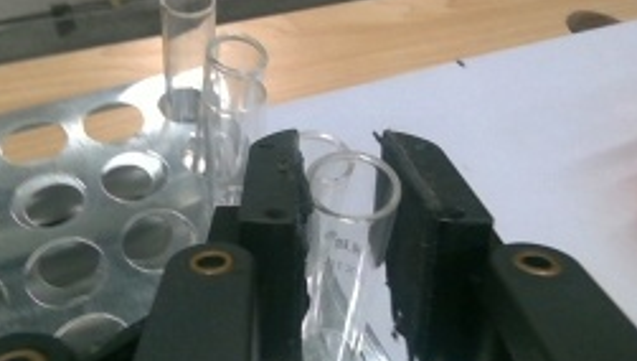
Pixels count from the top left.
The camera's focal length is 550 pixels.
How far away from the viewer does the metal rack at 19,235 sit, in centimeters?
13.7
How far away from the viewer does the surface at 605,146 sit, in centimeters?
30.0
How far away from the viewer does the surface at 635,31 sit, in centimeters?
37.8
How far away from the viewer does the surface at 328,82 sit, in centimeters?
33.6
